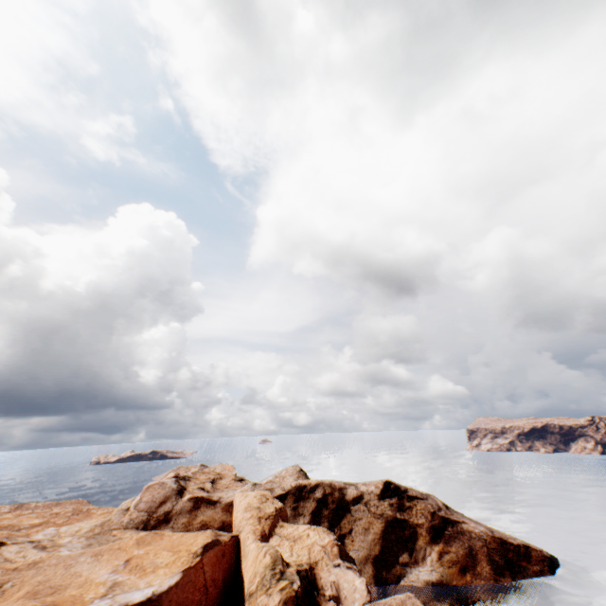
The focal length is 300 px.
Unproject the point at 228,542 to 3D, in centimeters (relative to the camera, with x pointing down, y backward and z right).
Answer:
(2095, -2655, -651)

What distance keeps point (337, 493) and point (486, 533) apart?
1855 centimetres

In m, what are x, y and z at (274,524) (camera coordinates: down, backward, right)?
(22.14, -30.34, -2.89)

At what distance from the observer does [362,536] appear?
37406mm

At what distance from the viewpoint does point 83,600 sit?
17.5 m

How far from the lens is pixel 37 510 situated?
4209 cm

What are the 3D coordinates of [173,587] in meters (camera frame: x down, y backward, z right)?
(18.19, -19.38, -8.26)

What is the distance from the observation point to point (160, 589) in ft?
61.3

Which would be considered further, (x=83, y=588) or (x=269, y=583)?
(x=269, y=583)

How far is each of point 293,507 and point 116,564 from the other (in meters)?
22.6

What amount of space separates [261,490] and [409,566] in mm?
19301

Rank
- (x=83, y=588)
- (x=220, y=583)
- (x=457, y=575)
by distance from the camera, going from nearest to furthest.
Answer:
(x=83, y=588) < (x=220, y=583) < (x=457, y=575)

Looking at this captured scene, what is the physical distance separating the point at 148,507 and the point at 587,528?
220 ft

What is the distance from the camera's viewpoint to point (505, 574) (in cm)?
3462

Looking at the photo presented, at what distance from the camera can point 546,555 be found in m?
36.7

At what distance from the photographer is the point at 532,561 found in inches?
1419

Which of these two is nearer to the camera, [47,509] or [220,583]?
[220,583]

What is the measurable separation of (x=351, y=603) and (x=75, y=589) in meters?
19.2

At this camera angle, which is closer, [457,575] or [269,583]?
[269,583]

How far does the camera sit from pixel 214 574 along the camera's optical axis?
23.3m

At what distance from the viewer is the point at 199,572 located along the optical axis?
21.9m

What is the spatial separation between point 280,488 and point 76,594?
26.4 metres

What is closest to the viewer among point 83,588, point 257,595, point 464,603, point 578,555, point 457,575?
point 83,588
